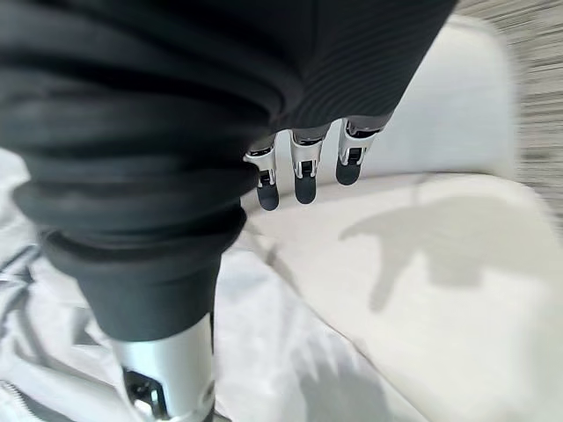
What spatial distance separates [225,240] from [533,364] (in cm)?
28.1

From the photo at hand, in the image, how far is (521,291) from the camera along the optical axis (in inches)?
8.88

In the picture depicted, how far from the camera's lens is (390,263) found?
0.870 feet

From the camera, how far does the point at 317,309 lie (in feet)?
0.901

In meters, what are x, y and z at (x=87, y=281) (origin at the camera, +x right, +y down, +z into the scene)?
(-0.037, 0.012, 0.057)

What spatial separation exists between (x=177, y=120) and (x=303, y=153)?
0.118m

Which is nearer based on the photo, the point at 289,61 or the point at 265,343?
the point at 289,61

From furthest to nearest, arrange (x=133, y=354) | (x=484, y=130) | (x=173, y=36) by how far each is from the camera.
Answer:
(x=484, y=130) → (x=133, y=354) → (x=173, y=36)

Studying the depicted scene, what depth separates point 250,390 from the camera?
0.247 m

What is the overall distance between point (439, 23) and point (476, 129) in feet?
0.714

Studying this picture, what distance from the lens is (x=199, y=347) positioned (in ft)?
0.225

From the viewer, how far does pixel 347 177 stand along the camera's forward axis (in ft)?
0.611

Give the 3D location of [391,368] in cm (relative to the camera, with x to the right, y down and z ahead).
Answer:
(10.1, 11.9, 22.9)

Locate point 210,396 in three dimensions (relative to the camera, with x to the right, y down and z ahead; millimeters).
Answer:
(-16, 50, 80)

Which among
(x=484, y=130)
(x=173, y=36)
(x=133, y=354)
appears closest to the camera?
(x=173, y=36)

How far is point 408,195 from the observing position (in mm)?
286

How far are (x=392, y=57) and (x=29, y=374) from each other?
0.397 meters

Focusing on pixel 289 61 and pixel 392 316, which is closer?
pixel 289 61

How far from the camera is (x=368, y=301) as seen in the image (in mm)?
259

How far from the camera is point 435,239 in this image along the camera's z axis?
25.6 centimetres

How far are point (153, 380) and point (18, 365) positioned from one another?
0.315 meters

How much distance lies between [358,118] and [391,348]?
202 millimetres

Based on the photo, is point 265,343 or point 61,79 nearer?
point 61,79
